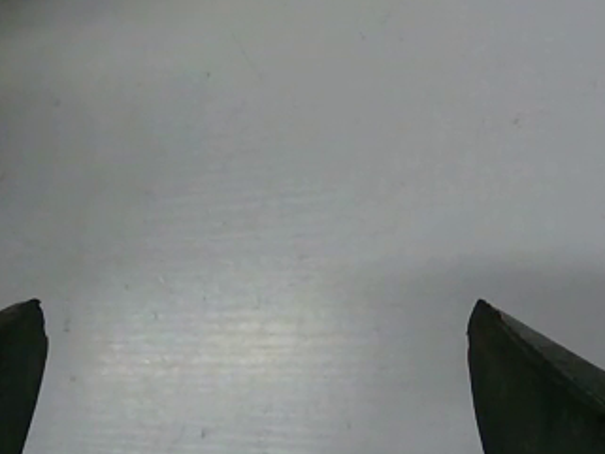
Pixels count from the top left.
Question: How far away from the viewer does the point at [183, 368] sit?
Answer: 11.0 in

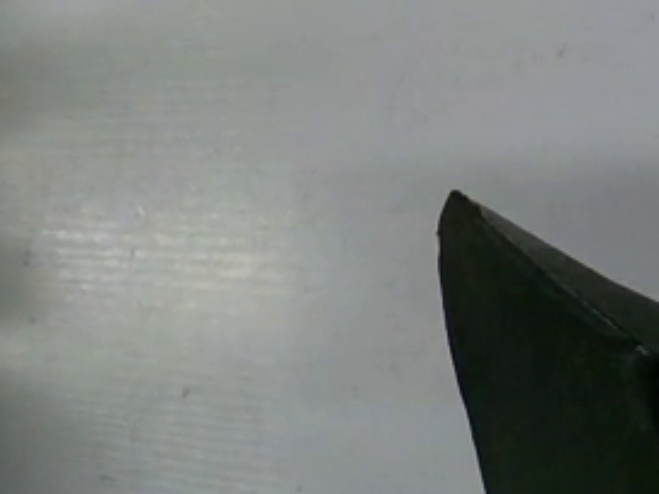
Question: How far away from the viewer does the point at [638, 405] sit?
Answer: 3.5 in

